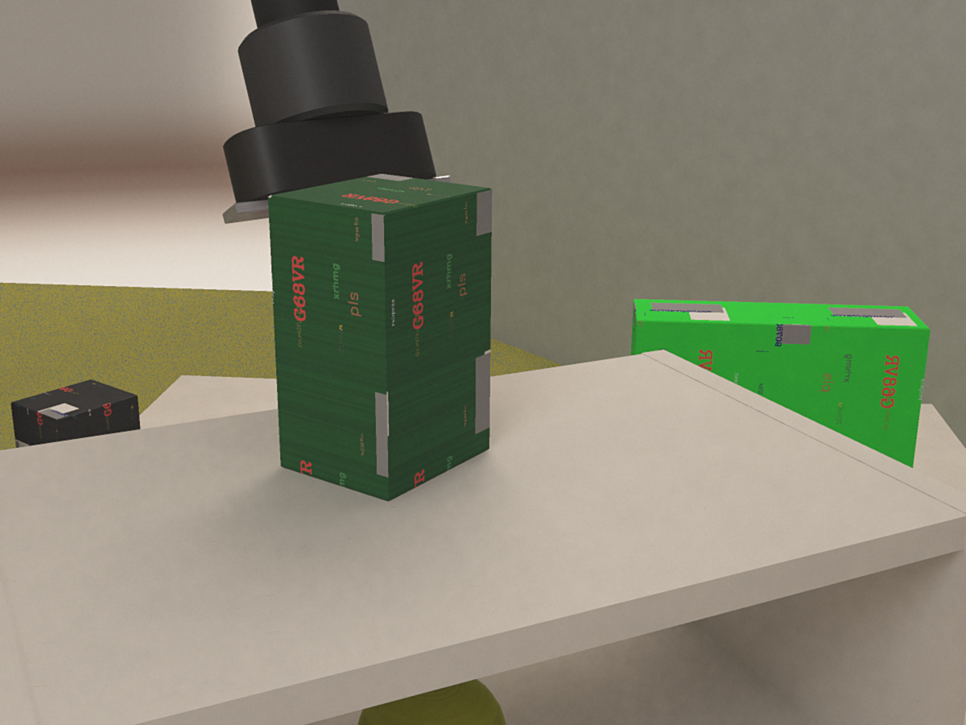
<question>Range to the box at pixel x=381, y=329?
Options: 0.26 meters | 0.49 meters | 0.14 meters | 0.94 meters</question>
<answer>0.49 meters</answer>
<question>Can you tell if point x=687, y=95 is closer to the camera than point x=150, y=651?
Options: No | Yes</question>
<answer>No</answer>
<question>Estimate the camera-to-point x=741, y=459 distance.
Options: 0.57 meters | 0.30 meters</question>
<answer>0.57 meters</answer>
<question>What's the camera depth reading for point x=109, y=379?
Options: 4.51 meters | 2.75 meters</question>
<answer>4.51 meters</answer>
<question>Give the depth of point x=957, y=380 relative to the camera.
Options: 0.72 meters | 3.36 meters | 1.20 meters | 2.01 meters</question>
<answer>3.36 meters</answer>
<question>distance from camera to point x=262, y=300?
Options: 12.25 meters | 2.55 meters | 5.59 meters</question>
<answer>5.59 meters</answer>
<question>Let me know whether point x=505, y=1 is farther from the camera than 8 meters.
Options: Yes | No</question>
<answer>No</answer>
